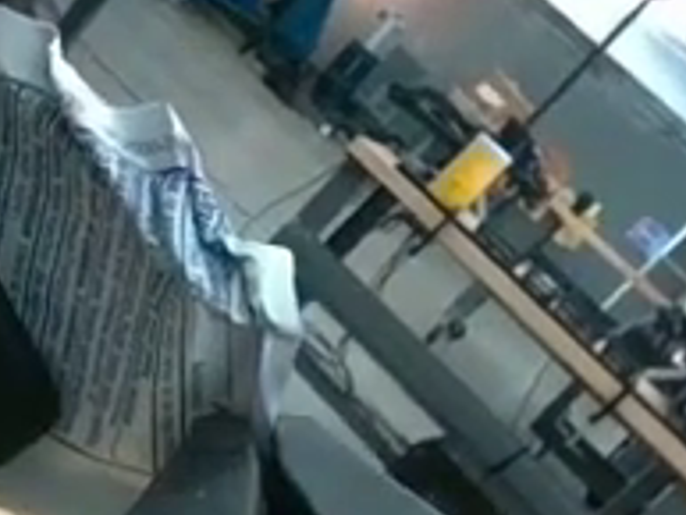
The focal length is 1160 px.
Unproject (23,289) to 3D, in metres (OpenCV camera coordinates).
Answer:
(-0.036, 0.004, 0.124)

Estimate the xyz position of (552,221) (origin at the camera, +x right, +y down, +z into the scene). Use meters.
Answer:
(0.586, -0.101, 3.455)

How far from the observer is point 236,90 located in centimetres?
486.4

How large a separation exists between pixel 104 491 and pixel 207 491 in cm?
4.7

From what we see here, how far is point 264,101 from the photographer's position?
4863mm

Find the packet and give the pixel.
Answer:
(104, 278)

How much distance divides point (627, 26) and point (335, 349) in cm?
177.9

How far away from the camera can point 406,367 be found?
9.503 feet

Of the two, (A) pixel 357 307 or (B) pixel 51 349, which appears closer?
(B) pixel 51 349

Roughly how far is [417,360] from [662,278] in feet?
5.346

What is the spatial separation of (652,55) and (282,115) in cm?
145.8

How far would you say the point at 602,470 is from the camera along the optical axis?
3435 mm

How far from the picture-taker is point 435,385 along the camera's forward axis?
2872 millimetres

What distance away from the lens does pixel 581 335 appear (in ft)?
9.650

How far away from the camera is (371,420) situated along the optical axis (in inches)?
123.12

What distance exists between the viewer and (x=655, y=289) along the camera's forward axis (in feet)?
13.616
